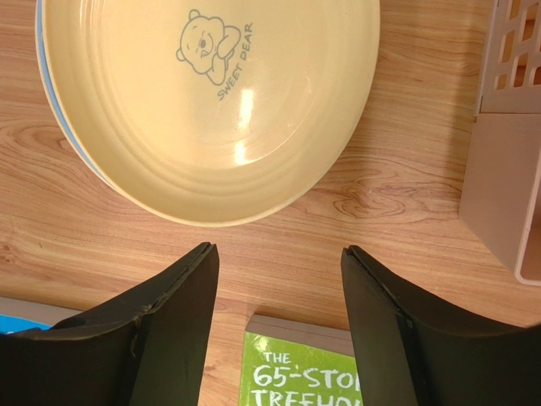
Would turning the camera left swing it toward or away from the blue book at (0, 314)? toward
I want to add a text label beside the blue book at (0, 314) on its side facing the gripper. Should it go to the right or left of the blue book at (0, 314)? right
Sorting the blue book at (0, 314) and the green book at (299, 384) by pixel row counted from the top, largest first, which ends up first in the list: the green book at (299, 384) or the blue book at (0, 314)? the green book
